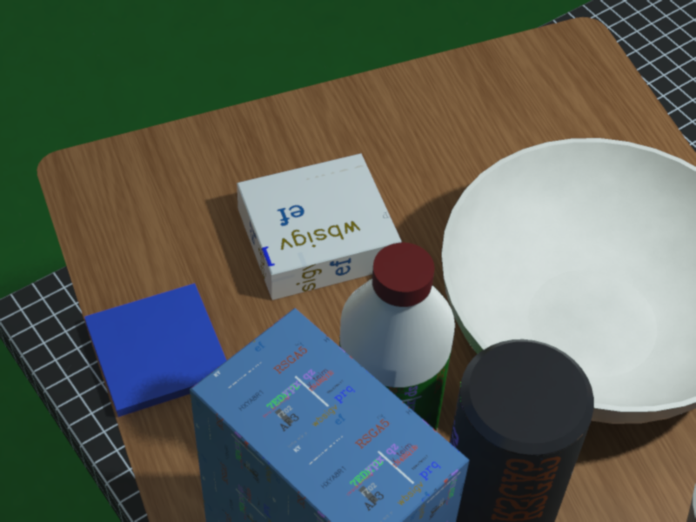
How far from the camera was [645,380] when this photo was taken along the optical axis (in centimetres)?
79.1

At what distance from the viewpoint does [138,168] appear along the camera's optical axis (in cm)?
88.5

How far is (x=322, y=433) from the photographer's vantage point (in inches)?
22.77

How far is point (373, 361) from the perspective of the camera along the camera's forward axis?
0.667 metres

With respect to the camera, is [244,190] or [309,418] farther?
[244,190]

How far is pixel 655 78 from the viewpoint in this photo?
95.1 centimetres

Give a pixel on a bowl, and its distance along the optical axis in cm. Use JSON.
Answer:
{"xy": [585, 267], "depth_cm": 84.2}

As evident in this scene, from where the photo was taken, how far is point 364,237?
0.821m

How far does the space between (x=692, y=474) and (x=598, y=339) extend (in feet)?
0.328

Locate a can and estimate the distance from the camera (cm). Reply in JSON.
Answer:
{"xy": [519, 431], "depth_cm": 63.5}

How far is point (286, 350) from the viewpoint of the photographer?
604 mm

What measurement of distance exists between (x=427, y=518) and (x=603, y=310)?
0.283m

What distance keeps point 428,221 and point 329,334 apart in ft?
0.362

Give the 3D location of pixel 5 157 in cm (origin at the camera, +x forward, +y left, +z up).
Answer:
(204.2, 52.7, 16.0)

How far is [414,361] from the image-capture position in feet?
2.184

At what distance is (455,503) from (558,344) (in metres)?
0.229

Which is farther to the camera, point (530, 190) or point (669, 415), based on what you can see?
point (530, 190)

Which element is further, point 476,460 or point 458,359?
point 458,359

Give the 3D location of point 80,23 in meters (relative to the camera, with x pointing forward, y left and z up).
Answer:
(2.223, 0.448, 0.399)
